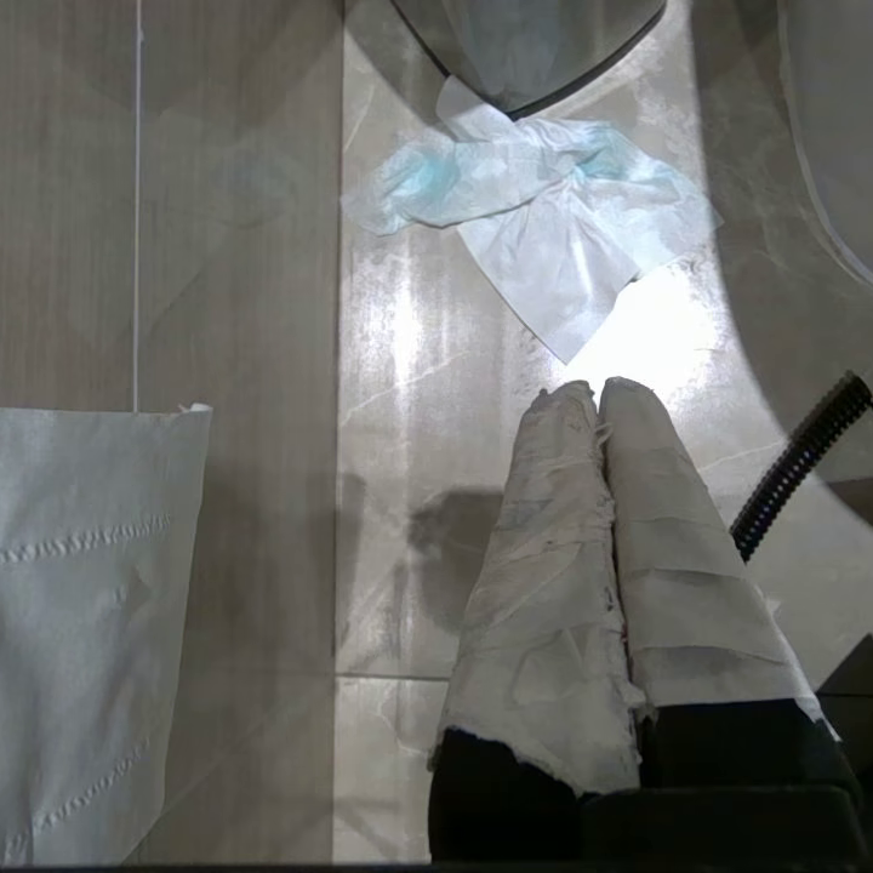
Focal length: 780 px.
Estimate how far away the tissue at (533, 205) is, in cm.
58.3
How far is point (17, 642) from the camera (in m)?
0.12
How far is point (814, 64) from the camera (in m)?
0.54
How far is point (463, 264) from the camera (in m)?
0.60
